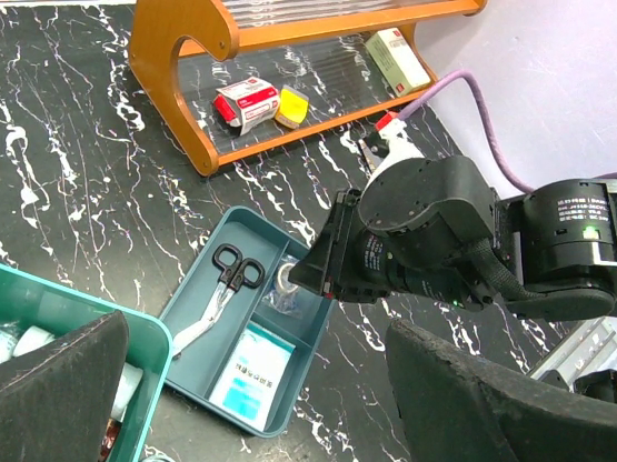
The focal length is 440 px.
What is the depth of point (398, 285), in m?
0.344
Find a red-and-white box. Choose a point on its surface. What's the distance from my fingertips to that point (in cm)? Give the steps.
Where the fingertips would meet: pixel (253, 325), depth ~ 14.9 cm
Red-and-white box: pixel (248, 102), depth ~ 54.8 cm
Forward = object depth - fingertip depth = 54.8 - 14.9 = 39.9 cm
Right of the fingertips ~ -1.1 cm
Down from the fingertips ~ -22.9 cm
Straight-line distance = sqrt(forward**2 + right**2 + down**2) = sqrt(39.9**2 + (-1.1)**2 + (-22.9)**2) = 46.0 cm
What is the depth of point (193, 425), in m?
0.407
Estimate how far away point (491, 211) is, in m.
0.271
